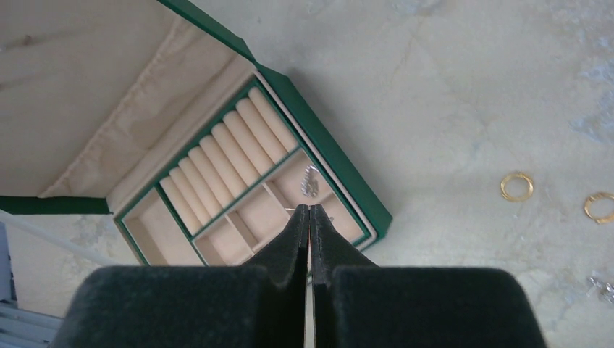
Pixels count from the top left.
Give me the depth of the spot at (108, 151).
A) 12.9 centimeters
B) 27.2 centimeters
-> B)
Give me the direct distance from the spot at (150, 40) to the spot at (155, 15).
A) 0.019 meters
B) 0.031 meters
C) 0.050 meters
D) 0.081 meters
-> A)
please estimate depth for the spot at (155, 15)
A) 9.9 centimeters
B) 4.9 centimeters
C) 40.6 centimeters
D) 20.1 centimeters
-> D)
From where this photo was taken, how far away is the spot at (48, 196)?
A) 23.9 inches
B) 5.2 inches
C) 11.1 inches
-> C)
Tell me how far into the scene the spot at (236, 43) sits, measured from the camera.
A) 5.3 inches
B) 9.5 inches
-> B)
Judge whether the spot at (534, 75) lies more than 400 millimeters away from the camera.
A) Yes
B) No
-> B)
